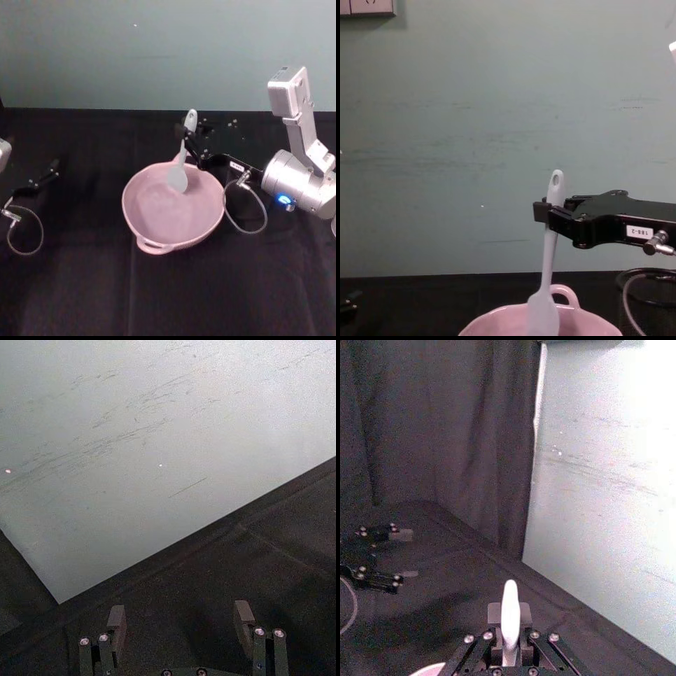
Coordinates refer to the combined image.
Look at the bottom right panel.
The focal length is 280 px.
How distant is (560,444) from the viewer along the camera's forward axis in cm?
83.2

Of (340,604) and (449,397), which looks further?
(449,397)

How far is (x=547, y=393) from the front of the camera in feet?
2.731

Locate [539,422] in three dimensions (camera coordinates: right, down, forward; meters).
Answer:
(0.097, -0.270, 0.876)

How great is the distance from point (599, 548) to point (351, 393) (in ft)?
2.542

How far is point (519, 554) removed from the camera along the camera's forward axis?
1017mm

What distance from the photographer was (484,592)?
48.7cm

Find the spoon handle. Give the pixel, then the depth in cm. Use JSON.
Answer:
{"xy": [508, 615], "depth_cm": 14.0}

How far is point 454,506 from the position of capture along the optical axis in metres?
0.921

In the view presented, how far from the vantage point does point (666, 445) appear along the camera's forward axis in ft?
2.050

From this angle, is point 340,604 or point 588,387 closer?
point 340,604

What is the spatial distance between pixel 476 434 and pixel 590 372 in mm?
357

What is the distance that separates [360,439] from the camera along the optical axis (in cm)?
71.4

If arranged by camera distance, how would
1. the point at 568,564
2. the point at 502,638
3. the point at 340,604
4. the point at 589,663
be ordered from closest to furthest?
1. the point at 502,638
2. the point at 589,663
3. the point at 340,604
4. the point at 568,564

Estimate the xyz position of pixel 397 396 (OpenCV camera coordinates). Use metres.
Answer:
(-0.298, -0.301, 0.720)

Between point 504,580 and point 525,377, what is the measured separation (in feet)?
1.949

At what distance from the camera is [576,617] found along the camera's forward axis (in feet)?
1.466

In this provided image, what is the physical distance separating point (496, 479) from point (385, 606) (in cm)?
57.5
